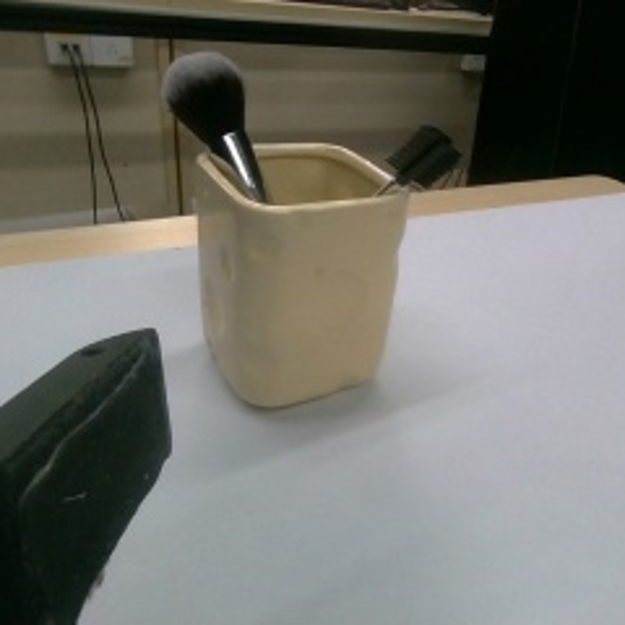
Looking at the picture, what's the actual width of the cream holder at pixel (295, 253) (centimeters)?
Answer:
9.3
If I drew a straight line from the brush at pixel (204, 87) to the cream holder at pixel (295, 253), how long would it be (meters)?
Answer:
0.086
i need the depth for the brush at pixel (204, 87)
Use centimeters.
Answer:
24.2
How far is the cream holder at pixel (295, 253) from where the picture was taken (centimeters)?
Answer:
22.8
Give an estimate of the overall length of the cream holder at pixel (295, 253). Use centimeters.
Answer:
13.1
